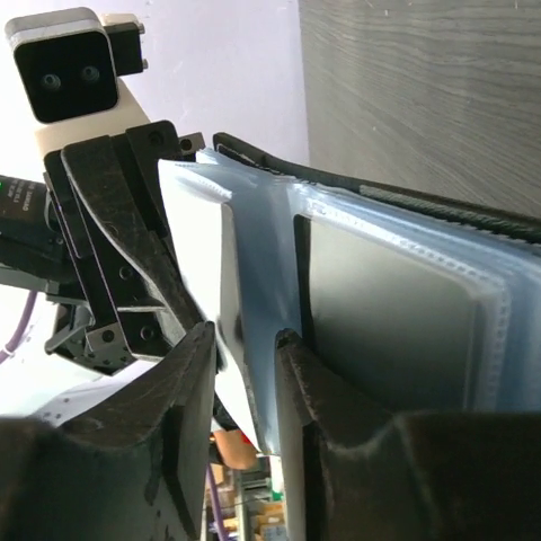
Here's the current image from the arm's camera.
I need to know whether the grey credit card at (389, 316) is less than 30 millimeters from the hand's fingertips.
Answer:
no
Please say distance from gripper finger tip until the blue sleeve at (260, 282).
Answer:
2.6 centimeters
